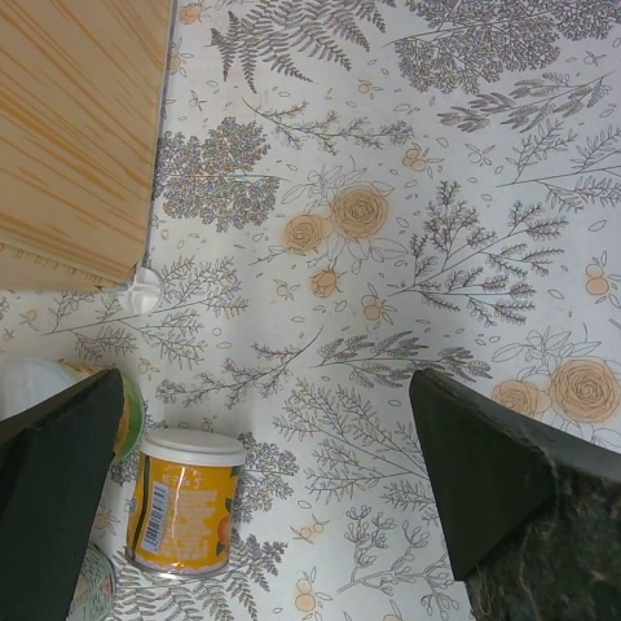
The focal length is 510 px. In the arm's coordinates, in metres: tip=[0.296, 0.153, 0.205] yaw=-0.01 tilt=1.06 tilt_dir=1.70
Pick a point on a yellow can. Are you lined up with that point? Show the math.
Yellow can: at (189, 468)
Where the gripper would land if lowered straight down: (341, 392)
Gap right in the image ≈ -0.080 m
Gap up in the image ≈ -0.045 m
Image right, in the arm's axes = (cos(yaw), sin(yaw)) = (cos(-0.01), sin(-0.01)) = (1.000, -0.010)
Image up, in the arm's axes = (-sin(yaw), cos(yaw)) = (0.010, 1.000)
Move = gap right · image right + gap up · image up = -0.080 · (1.000, -0.010) + (-0.045) · (0.010, 1.000) = (-0.080, -0.044) m
New position = tip + move = (0.296, 0.153) + (-0.080, -0.044) = (0.216, 0.109) m
Length of the move = √((-0.080)² + (-0.044)²) = 0.091 m
Lined up (within 0.02 m)? 0.091 ≥ 0.02, so no
